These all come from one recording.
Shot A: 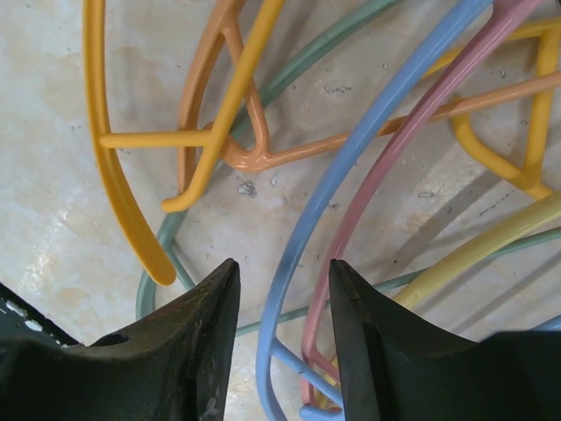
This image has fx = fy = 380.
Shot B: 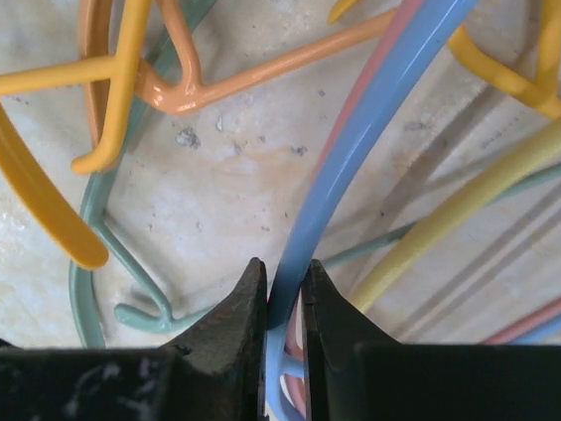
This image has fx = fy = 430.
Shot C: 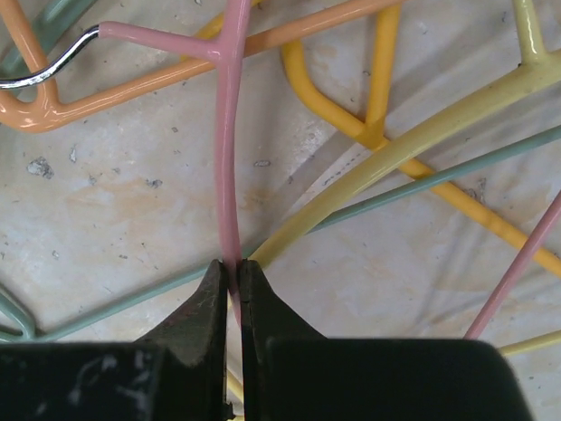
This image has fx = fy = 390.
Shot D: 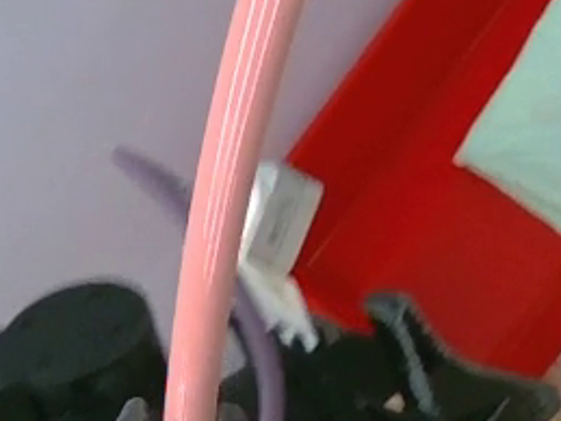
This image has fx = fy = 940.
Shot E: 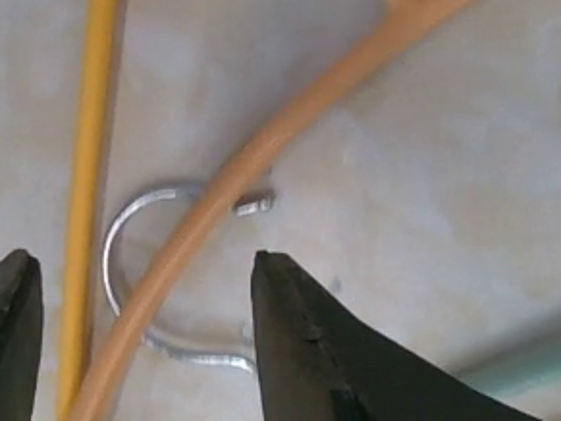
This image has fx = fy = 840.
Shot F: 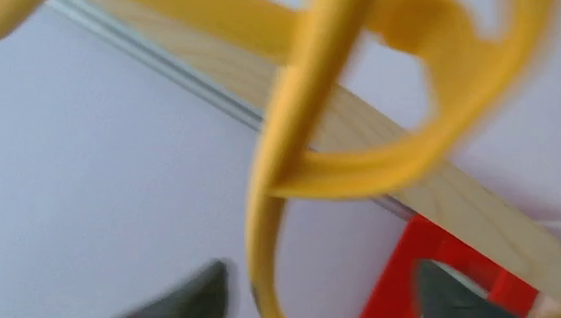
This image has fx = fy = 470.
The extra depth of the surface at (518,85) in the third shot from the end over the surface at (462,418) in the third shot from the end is 13 inches.
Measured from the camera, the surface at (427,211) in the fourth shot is 30 inches away.
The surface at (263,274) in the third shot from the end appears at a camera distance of 15 inches.
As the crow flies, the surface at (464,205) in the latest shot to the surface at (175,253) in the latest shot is 25 inches.
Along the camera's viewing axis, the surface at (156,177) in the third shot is 6 inches out.
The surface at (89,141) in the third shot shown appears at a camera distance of 6 inches.
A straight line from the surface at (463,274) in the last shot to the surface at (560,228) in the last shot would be 7 inches long.
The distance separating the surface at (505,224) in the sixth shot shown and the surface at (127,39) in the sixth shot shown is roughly 27 inches.
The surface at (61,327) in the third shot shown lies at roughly 7 inches from the camera.
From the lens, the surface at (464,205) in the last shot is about 7 inches away.
